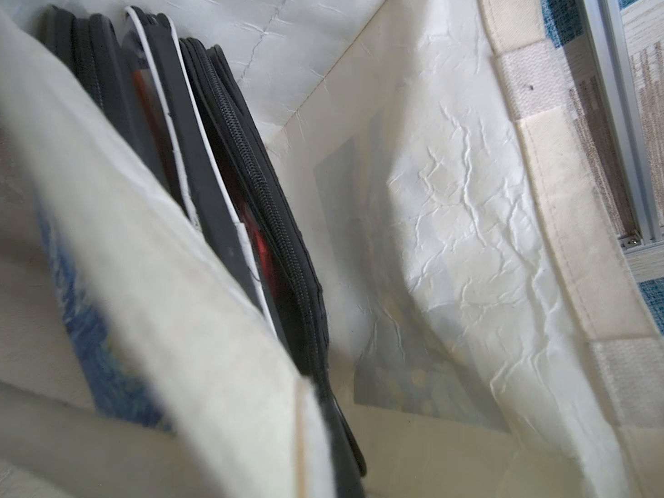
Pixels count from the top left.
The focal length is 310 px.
Give me the direct distance from the spot at pixel [602, 94] to the spot at pixel [650, 207]. [cm] Digits only.
33.1

Give me the direct distance from the spot at pixel [11, 243] to the spot at pixel [494, 13]. [cm] Digits only.
32.1

Give me the direct distance from the spot at pixel [52, 355] to the spot at pixel [21, 263]. [cm] Digits only.
6.1

In terms of distance from the camera, by what margin does the spot at pixel [650, 207] exceed the spot at pixel [602, 94] in cm? Digits only.
17.6

I want the one farther from the camera, the spot at pixel [21, 263] or the spot at pixel [494, 13].
spot at pixel [21, 263]

What is the distance between the camera and the spot at pixel [11, 243] in cm? Digits only.
19.2

